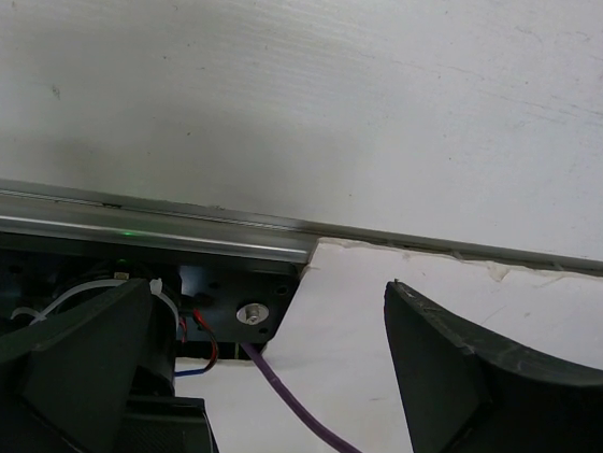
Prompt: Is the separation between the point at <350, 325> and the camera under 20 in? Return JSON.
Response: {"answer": true}

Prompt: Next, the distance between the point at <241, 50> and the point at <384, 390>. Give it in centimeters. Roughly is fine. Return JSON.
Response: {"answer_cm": 32}

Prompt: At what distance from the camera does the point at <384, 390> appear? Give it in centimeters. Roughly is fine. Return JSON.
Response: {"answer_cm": 38}

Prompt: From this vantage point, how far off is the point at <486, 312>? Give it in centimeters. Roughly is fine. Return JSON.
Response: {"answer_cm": 32}

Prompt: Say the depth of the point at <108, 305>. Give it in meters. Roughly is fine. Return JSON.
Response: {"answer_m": 0.11}

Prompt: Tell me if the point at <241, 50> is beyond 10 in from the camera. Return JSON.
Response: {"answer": false}

